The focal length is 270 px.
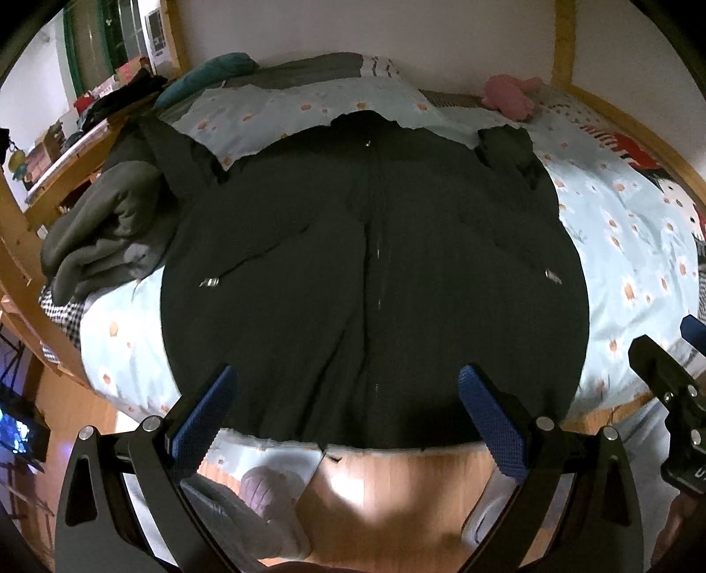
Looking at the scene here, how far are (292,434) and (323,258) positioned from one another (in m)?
0.201

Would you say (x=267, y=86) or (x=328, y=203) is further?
(x=267, y=86)

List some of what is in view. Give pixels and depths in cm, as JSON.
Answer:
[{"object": "wooden floor", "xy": [397, 494], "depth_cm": 54.7}, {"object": "pale purple slipper", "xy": [269, 494], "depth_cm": 50.7}, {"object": "big black puffy jacket", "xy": [375, 273], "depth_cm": 29.9}]

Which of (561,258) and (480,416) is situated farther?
(561,258)

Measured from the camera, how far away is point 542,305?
259 millimetres

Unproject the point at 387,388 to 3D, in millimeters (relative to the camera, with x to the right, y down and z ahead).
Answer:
(39, 95, 258)

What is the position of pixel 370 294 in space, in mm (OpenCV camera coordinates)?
(24, 1, 287)

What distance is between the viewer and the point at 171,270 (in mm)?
323

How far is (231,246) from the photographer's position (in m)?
0.336

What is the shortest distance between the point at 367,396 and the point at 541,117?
1155mm

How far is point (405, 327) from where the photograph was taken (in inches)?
10.65

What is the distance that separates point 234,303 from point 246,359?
0.233 feet

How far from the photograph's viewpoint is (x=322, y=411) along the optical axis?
0.258 metres

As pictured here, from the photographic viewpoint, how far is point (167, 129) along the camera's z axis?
34.6 centimetres

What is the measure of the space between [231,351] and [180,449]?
223mm

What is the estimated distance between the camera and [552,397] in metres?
0.225

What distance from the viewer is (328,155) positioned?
0.455 m

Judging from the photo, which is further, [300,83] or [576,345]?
[300,83]
